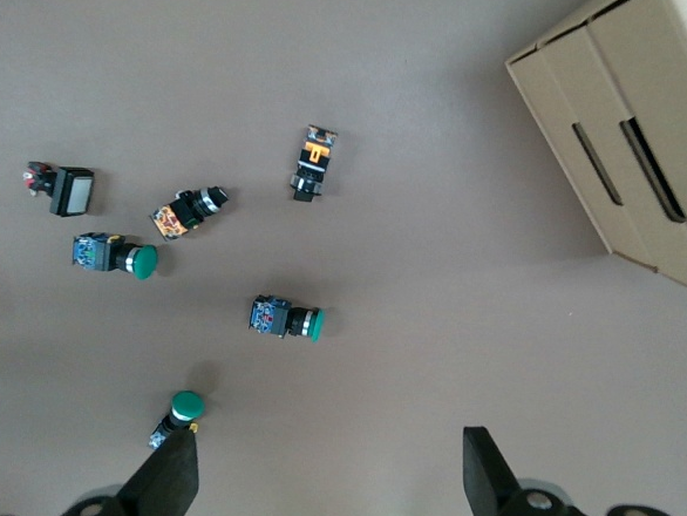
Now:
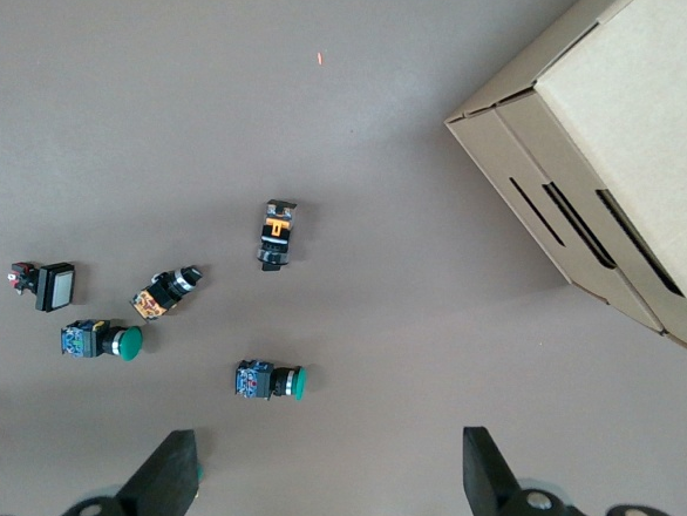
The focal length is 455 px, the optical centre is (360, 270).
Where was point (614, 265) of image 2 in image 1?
[684, 219]
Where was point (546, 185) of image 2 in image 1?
[624, 123]
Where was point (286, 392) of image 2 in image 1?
[302, 332]
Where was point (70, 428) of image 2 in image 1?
[72, 345]
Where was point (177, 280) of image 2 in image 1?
[203, 199]
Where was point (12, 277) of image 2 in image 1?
[28, 176]
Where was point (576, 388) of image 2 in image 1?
[599, 364]
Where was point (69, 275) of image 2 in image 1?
[88, 181]
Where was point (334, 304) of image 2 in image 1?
[363, 245]
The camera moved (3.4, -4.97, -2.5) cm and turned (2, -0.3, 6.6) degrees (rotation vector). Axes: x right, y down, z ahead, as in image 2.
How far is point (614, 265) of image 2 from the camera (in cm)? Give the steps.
Match in image 1: (684, 219)
Lens distortion: small
With the camera's turn undone = (684, 219) rotated by (-2, 0.3, -6.6) degrees = (679, 198)
Shift in y = 198 - 265 = -67 px
Pixels from centre = 198 - 270 = -72 px
Depth = (focal length * move down - pixels from centre * move ahead) / shift = (455 * (-4.97) - (-72) * (-2.5)) / (-67) = (-2261.35 - 180) / (-67) = -2441.35 / (-67) = 36.4 cm
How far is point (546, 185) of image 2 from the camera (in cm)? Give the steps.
Match in image 1: (624, 123)
Lens distortion: small
With the camera's turn undone = (624, 123) rotated by (-2, 0.3, -6.6) degrees = (606, 111)
Shift in y = 111 - 185 = -74 px
Pixels from centre = 111 - 270 = -159 px
Depth = (focal length * move down - pixels from centre * move ahead) / shift = (455 * (-4.97) - (-159) * (-2.5)) / (-74) = (-2261.35 - 397.5) / (-74) = -2658.85 / (-74) = 35.9 cm
